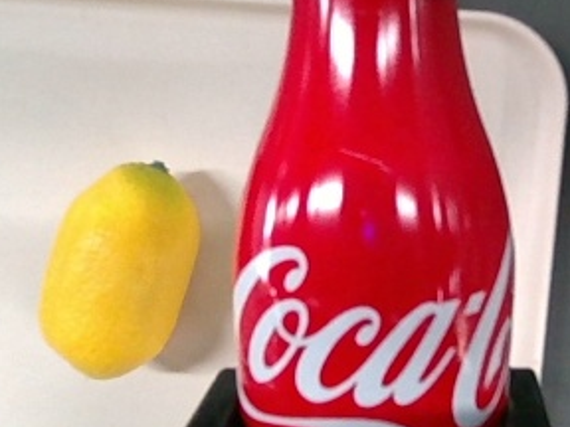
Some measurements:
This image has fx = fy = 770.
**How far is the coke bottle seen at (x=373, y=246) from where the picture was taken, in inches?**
4.3

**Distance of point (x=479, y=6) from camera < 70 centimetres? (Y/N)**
Y

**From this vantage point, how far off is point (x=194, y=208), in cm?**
30.8

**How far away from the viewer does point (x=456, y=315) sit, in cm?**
11.3

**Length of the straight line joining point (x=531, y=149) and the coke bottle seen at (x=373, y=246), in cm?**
20.6

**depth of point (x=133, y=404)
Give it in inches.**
13.6

